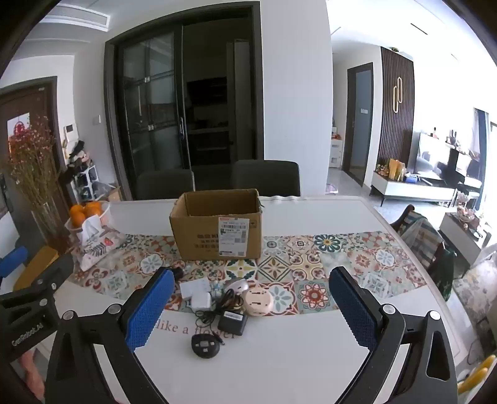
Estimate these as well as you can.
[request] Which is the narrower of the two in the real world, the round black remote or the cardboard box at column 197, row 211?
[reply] The round black remote.
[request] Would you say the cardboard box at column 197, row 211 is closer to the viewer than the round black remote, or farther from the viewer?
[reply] Farther.
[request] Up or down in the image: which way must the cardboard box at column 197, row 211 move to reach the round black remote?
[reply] Down.
